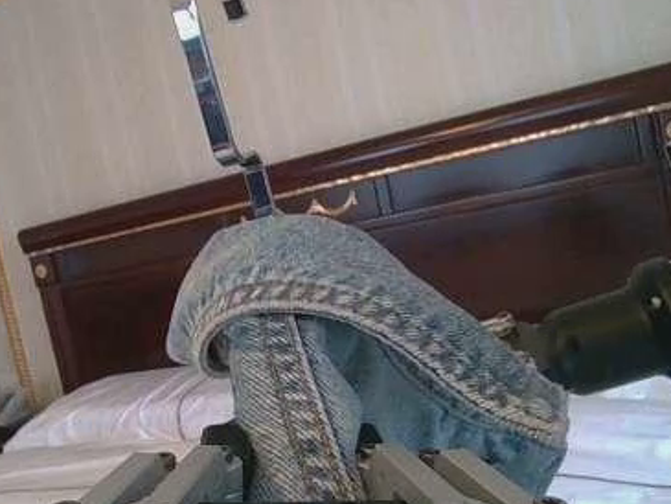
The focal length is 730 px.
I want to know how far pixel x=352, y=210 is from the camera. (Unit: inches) 77.5
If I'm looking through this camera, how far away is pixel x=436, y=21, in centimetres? 186.7
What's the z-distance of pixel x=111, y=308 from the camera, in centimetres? 222.8
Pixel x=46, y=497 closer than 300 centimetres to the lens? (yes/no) yes
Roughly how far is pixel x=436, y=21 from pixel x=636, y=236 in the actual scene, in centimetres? 70.5
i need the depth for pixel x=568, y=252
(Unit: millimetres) 1808
